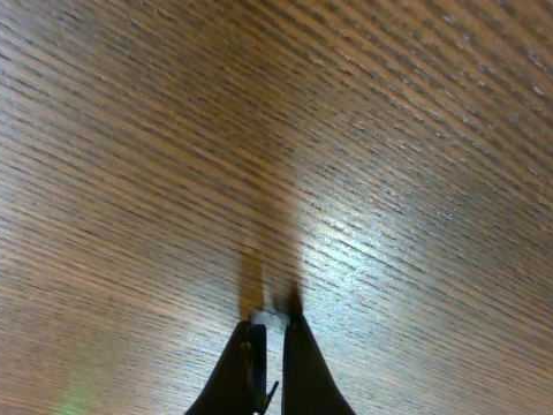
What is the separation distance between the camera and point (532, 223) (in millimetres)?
79

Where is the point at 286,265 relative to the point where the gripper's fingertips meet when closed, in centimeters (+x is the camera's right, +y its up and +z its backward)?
(0.7, 2.1, 1.1)

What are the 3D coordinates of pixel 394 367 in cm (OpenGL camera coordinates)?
(3.4, -4.6, -11.0)

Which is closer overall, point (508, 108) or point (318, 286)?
point (508, 108)

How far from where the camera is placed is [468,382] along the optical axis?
11.5cm

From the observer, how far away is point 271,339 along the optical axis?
0.329 feet

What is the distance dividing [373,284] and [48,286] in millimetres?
77

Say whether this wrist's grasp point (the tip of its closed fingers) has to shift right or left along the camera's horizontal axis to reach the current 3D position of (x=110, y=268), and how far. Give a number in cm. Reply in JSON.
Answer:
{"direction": "left", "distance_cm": 3.3}

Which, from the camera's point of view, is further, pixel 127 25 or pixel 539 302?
pixel 539 302

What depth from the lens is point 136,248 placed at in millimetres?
80

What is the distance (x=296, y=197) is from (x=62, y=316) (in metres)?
0.069

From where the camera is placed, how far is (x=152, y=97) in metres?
0.061

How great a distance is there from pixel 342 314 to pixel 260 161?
4.8 centimetres

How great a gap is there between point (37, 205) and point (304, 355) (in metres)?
0.062

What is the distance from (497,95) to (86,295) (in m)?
0.095

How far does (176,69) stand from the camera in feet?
0.192

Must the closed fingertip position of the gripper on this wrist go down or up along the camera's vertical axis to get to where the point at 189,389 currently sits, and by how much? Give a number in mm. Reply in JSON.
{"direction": "down", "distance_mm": 22}

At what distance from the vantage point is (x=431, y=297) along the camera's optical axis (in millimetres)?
92

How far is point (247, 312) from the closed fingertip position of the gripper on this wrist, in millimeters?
8

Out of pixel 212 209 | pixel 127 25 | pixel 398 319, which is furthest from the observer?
pixel 398 319

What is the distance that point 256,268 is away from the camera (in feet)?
0.277

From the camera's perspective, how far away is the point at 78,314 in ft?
0.303

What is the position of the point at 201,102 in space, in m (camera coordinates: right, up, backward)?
(-0.013, 0.018, -0.062)

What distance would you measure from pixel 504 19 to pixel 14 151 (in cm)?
8.4

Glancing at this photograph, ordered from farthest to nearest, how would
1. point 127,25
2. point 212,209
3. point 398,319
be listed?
point 398,319, point 212,209, point 127,25

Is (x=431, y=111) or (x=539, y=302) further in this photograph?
(x=539, y=302)

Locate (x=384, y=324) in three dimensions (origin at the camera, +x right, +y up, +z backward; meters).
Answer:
(0.028, -0.030, -0.098)
